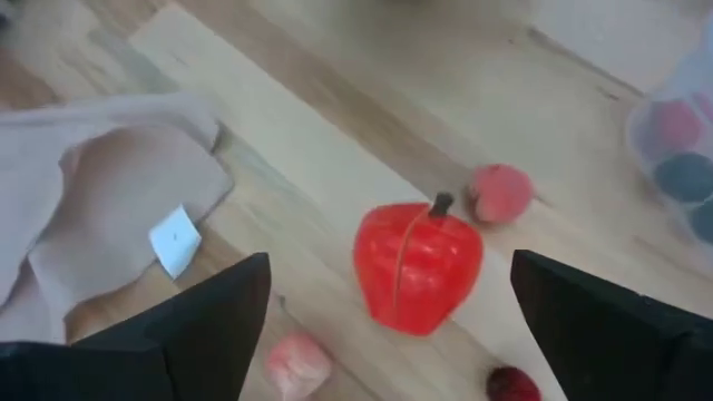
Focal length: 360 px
1. What's the distance between the gripper's fingertips and the pink cloth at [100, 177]? Report lengths in centimeters. Roughly is fine.
20
2. How much approach distance remains between the fingertips and the white tag? Report lengths in centimeters. Roughly is fine.
9
3. The gripper needs to line up with the white tag; what side-to-side move does that take? Report lengths in centimeters. Roughly is fine.
left: 11
